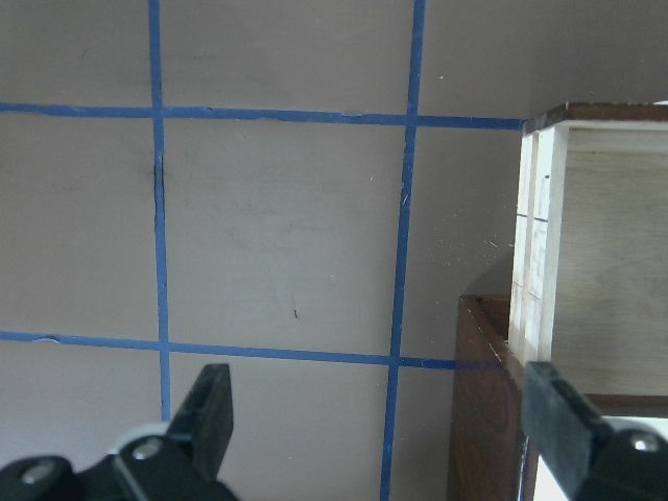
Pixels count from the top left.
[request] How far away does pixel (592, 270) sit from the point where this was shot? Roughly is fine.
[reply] 13 inches
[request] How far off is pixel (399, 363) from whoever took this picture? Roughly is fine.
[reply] 19 inches
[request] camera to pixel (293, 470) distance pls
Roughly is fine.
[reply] 21 inches
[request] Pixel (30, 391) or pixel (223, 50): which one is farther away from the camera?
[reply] pixel (30, 391)
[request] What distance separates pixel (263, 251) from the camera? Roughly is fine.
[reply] 19 inches
